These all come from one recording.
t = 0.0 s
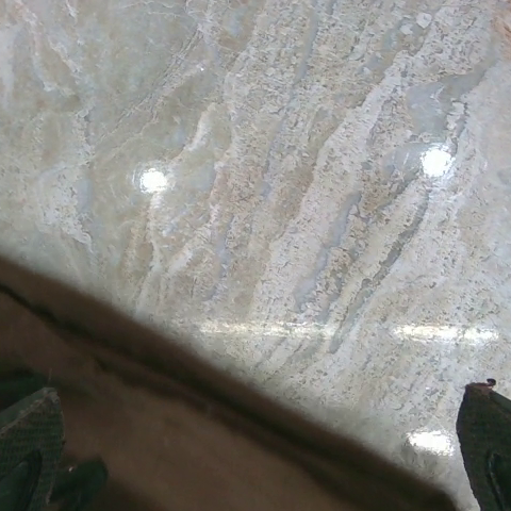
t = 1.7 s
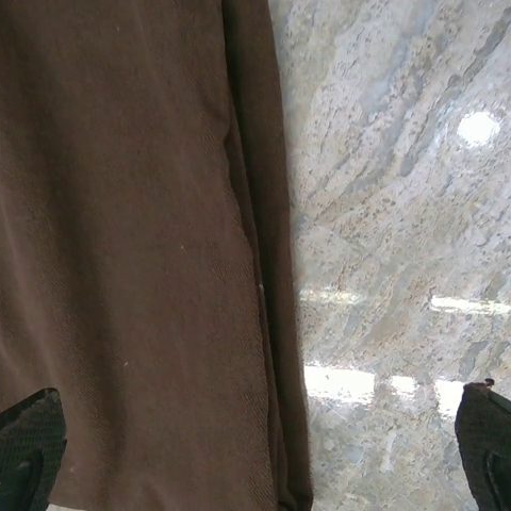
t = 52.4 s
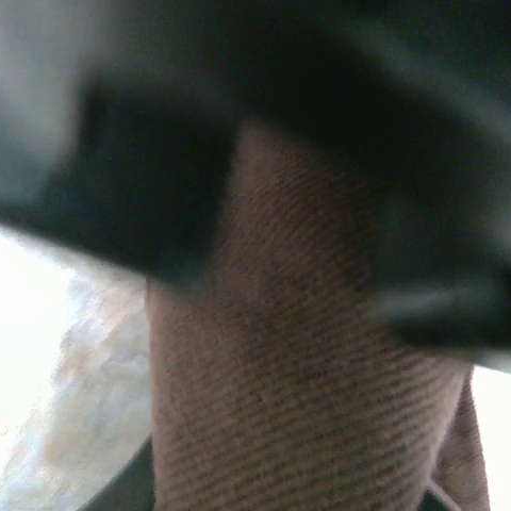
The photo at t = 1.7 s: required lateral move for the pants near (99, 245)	Left.
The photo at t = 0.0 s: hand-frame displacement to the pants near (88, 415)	3.9 inches to the left, 4.7 inches down, 4.3 inches forward.
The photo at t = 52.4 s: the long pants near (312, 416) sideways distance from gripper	0.2 inches to the right.
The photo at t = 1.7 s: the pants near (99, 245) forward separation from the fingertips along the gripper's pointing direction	5.2 inches.
